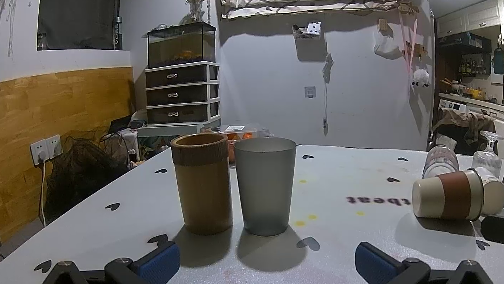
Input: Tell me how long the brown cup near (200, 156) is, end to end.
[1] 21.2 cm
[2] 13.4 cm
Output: 2
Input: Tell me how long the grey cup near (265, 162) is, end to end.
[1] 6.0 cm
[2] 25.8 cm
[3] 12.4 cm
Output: 3
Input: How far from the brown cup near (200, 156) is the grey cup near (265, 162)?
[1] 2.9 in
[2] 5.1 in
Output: 1
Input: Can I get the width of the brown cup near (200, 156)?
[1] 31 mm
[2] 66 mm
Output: 2
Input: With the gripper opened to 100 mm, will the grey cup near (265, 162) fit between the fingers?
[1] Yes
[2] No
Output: 1
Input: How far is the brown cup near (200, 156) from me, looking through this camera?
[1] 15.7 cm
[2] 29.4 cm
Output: 2
